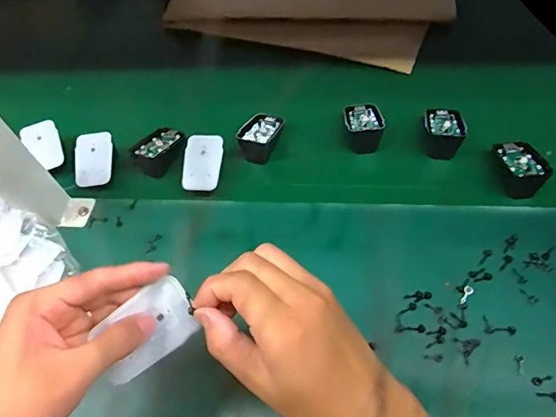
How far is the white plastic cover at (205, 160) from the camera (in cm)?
51.1
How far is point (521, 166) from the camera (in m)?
0.463
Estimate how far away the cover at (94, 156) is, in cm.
53.2
